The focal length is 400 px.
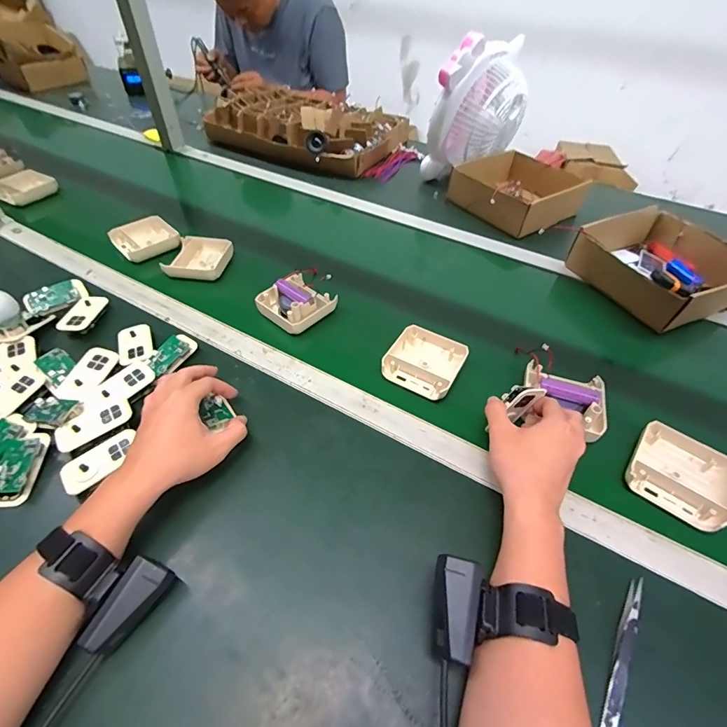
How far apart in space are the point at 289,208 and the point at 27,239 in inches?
35.67

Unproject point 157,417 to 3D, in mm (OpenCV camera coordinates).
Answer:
(-200, 53, 390)

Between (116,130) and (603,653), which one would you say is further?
(116,130)

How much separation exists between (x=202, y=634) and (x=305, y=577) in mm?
92

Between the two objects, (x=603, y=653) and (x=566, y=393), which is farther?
(x=566, y=393)

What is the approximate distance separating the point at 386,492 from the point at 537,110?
2.291 meters

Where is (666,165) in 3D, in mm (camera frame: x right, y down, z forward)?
(1349, -881, 1790)

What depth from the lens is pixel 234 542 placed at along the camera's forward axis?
0.382 meters

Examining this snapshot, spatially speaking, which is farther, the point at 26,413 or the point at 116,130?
the point at 116,130

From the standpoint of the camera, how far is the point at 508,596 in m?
0.303

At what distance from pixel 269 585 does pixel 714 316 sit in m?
0.741

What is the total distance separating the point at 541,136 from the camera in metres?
2.072

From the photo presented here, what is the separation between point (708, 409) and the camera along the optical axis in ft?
1.813

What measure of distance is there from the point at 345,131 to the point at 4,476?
88.1 centimetres

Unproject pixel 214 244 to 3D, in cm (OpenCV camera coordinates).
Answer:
(-26.2, -21.0, 70.6)

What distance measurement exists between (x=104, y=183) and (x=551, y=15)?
2.034 metres

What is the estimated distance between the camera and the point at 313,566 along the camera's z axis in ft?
1.217

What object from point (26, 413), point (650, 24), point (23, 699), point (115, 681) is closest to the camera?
point (23, 699)

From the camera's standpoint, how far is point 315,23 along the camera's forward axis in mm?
1222

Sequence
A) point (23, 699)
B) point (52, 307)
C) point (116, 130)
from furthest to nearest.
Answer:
1. point (116, 130)
2. point (52, 307)
3. point (23, 699)

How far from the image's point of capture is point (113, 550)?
331 millimetres

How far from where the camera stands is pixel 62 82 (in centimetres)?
133.8

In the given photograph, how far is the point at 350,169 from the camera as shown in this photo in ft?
2.946
